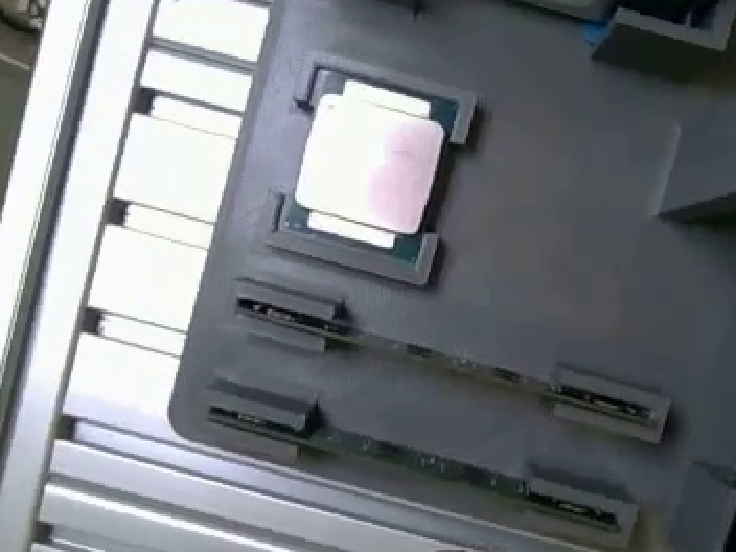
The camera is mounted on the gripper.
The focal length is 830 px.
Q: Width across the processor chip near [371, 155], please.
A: Roughly 1.7in.
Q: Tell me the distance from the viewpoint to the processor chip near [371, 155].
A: Roughly 10.4in.
